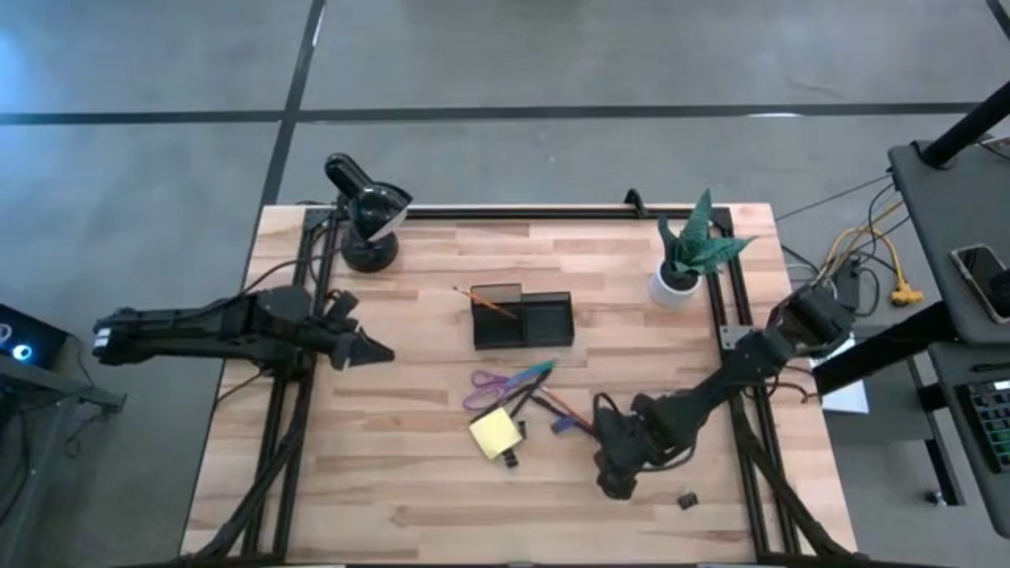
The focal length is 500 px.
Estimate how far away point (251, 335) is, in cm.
76.1
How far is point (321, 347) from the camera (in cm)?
82.4
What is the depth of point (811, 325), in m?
0.663
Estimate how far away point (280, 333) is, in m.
0.801
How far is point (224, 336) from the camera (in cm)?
77.3
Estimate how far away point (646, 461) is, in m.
0.767
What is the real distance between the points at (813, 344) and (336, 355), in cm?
68.6
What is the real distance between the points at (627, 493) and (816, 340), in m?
0.386
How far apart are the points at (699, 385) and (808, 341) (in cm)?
16.2
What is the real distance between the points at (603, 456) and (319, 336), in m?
0.488
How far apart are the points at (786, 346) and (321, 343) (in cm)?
68.3
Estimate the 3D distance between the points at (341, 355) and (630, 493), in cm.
52.5
